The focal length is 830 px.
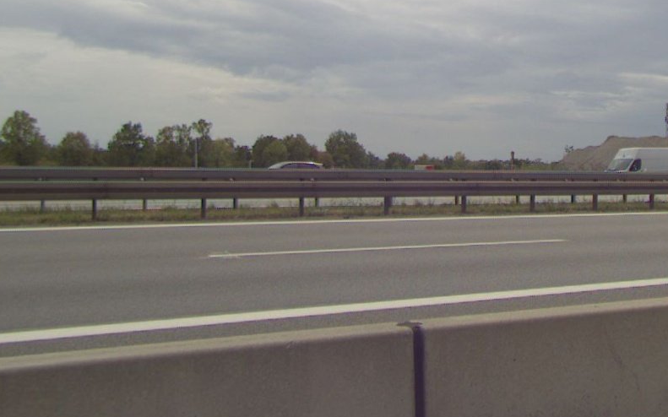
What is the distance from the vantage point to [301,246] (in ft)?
36.9

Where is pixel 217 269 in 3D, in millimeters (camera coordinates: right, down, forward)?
(-1249, 637, 9415)

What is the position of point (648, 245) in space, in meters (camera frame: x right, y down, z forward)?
(4.75, 0.54, 12.14)

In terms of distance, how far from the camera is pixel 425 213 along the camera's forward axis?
16728mm

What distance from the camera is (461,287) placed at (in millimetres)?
8496

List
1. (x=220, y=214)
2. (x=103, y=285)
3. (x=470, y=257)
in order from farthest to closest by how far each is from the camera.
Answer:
(x=220, y=214) → (x=470, y=257) → (x=103, y=285)

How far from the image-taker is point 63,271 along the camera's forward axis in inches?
363

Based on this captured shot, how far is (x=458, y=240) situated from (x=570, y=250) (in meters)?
1.76

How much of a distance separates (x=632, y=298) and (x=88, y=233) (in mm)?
8014

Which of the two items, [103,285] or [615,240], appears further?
[615,240]

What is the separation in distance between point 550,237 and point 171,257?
609cm

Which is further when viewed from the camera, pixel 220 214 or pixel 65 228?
pixel 220 214

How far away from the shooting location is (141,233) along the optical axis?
41.8ft

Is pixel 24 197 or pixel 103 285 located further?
pixel 24 197

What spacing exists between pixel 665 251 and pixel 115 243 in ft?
25.0

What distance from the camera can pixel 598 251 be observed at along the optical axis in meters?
11.3

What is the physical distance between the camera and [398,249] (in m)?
11.3

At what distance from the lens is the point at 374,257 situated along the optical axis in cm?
1048

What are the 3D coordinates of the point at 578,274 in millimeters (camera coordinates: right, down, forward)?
(2841, 747, 9472)

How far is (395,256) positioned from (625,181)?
12287 mm

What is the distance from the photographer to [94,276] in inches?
353

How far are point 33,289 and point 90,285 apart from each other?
0.53 meters

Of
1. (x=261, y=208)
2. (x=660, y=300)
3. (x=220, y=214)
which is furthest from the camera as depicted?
(x=261, y=208)
